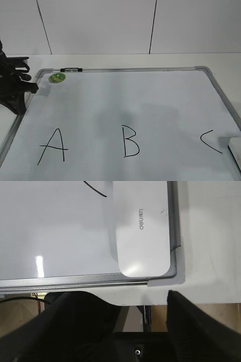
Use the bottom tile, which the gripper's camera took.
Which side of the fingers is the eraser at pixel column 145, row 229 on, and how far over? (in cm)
Right by 3.1 cm

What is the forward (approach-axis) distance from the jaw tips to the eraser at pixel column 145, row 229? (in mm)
103 mm

